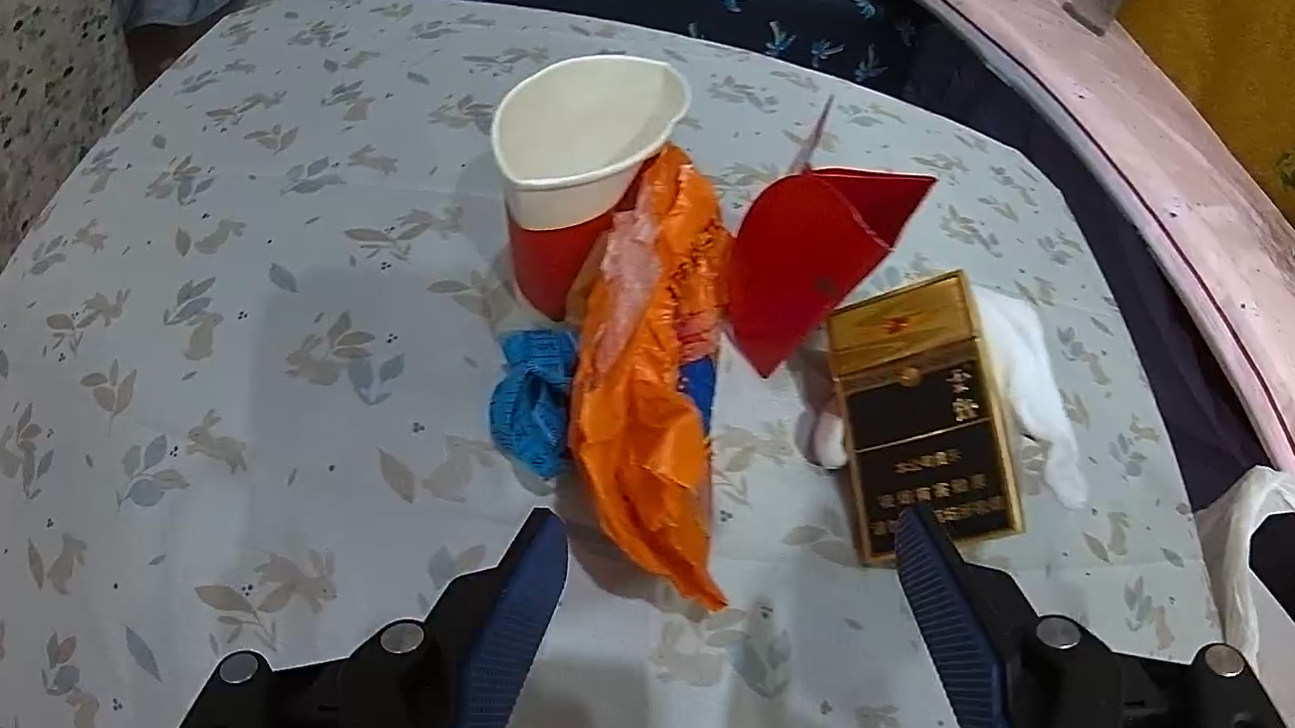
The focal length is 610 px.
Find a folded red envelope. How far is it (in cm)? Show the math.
Pixel: (804, 252)
Edge pixels: (761, 191), (857, 285)
Size in pixels = sqrt((857 - 761)^2 + (285 - 191)^2) = 134 px
Real size ≈ 4.3 cm
Distance = focal length * real size / size in pixels = 610 * 4.3 / 134 = 19.6 cm
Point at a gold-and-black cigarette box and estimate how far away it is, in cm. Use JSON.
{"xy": [924, 420], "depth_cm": 20.0}
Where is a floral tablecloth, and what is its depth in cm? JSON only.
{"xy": [228, 401], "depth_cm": 16.2}
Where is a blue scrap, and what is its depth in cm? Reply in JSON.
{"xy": [530, 405], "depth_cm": 17.6}
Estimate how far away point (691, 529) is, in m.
0.151
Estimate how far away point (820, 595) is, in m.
0.194
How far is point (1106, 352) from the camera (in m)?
0.326
